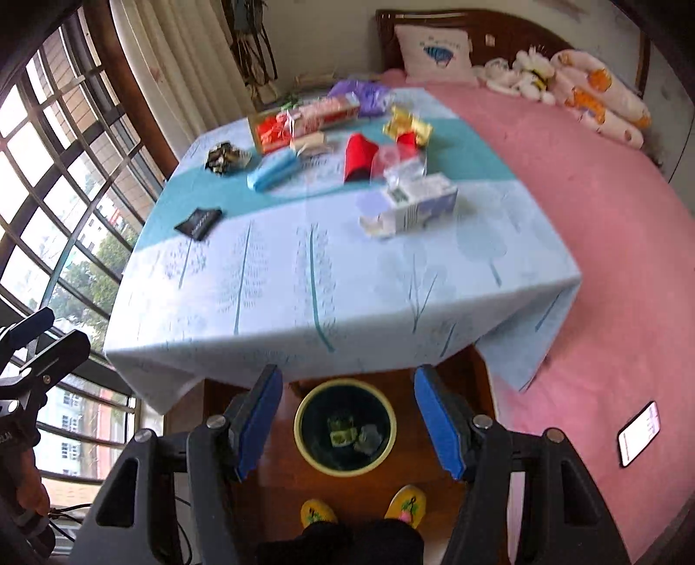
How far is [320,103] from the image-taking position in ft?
1.28

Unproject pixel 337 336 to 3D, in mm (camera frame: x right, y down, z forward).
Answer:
(-11, 36, 254)

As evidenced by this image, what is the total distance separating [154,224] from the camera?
38.6cm

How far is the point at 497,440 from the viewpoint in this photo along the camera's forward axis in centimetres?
6.4

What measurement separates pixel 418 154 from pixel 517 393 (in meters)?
0.42

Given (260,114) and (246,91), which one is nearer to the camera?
(260,114)

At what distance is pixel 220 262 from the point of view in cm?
30.3

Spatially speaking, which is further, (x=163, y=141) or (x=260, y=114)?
(x=163, y=141)

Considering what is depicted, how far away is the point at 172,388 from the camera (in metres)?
0.39

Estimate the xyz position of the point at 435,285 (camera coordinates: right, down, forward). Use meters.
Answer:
(0.083, -0.013, 0.246)

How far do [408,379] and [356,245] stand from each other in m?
0.66

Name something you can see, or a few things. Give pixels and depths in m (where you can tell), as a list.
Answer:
- green carton (342,436): 0.741 m
- phone (639,439)
- white carton (411,204): 0.256 m
- pink bed (587,209)

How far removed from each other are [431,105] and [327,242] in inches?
18.40

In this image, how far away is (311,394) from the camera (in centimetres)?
61.5

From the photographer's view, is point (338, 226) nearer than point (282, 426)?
Yes

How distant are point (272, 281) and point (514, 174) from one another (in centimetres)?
38.3

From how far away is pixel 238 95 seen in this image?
29.20 inches

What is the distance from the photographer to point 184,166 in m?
0.49
